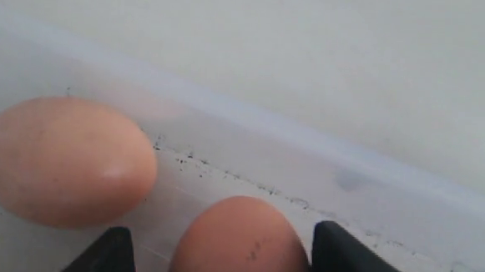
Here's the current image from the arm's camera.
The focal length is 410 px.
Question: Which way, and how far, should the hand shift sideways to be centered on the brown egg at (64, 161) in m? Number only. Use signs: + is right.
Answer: -0.05

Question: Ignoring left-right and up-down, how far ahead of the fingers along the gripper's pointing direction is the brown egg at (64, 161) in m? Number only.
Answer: 0.01

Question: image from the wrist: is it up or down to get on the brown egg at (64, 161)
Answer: up

